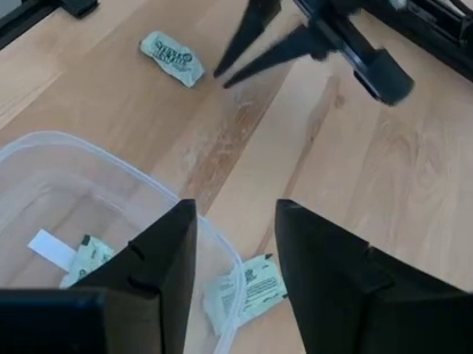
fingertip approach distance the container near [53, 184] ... 10.6 centimeters
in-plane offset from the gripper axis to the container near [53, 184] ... Left by 9.9 centimeters and down by 4.2 centimeters
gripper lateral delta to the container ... Left by 9.9 centimeters
